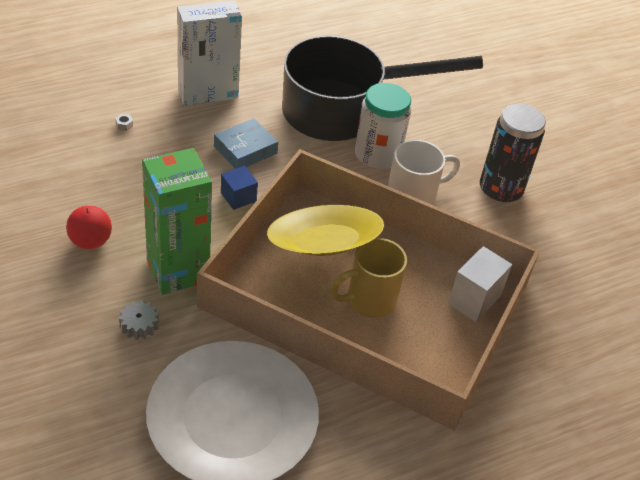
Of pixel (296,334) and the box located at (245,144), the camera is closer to pixel (296,334).
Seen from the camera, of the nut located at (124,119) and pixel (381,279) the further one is the nut located at (124,119).
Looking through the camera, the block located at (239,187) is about 1.54 metres away.
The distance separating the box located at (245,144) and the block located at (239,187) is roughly 0.12 metres.
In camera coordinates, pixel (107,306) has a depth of 1.41 metres.
